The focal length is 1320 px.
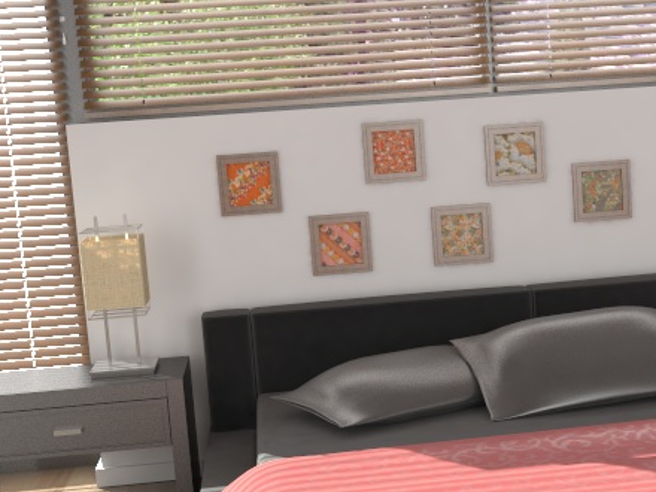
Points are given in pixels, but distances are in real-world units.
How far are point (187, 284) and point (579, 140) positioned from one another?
140cm

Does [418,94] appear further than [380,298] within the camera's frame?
Yes

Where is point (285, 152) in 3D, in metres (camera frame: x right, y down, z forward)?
(-0.14, -0.31, 4.40)

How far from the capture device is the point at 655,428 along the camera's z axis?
324 cm

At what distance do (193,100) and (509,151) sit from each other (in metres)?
1.11

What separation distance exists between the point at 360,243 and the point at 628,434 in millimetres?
1457

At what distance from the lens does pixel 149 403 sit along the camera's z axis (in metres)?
4.00

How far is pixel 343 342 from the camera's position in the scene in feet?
14.0

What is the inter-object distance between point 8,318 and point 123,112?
0.82 m

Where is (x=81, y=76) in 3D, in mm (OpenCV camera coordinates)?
(-833, -572, 4609)

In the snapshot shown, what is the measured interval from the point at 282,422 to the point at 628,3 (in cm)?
202

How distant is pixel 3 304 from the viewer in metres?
4.68

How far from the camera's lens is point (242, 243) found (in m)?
4.42

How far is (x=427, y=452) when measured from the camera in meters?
3.21

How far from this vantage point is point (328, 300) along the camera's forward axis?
4449 millimetres

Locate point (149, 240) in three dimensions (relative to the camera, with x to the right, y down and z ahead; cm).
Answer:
(-58, -2, 440)

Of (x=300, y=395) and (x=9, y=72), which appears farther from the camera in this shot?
(x=9, y=72)

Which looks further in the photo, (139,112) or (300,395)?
(139,112)

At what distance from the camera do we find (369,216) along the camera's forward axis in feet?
14.5

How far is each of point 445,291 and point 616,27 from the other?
47.9 inches

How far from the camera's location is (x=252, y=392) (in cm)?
428

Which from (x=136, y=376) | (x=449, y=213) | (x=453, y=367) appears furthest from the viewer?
(x=449, y=213)

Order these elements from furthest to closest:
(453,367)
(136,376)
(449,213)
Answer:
(449,213), (136,376), (453,367)
